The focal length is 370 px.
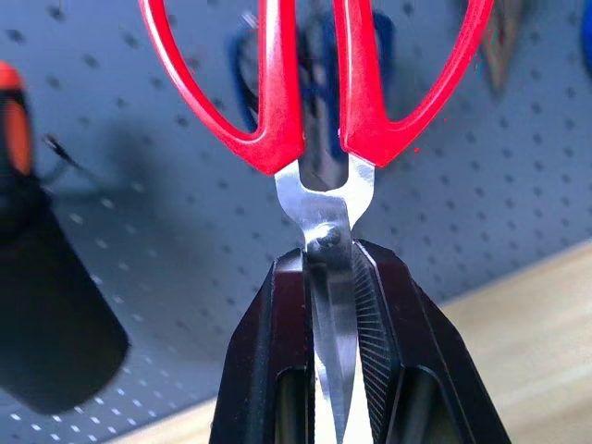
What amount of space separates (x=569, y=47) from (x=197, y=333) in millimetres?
368

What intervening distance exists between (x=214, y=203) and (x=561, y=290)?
0.30m

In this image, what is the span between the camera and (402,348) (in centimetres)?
6.2

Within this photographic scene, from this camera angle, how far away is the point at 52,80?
0.689 ft

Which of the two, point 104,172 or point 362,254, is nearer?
point 362,254

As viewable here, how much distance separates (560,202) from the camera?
0.32 metres

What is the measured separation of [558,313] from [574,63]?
7.65 inches

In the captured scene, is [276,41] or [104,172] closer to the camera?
[276,41]

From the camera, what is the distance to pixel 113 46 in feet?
0.68

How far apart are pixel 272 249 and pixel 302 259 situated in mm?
211

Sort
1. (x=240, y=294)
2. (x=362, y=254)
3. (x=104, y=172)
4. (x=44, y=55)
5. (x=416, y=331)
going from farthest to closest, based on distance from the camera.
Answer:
(x=240, y=294), (x=104, y=172), (x=44, y=55), (x=362, y=254), (x=416, y=331)

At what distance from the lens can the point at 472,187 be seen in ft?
0.97

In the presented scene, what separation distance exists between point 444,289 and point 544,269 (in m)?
0.09

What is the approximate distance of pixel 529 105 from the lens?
0.26 m

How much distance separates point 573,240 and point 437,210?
162mm

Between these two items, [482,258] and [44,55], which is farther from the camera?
[482,258]

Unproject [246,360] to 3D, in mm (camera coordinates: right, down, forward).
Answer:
(-8, 24, 63)

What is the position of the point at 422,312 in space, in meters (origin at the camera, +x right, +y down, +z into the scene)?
(0.024, 0.017, 0.069)

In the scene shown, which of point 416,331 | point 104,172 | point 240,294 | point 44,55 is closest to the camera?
point 416,331

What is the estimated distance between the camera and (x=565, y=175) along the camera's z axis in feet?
0.99

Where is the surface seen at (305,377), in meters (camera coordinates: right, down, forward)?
(0.002, 0.026, 0.060)

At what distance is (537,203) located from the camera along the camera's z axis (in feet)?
1.04

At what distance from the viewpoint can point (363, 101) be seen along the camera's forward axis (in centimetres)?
8.6
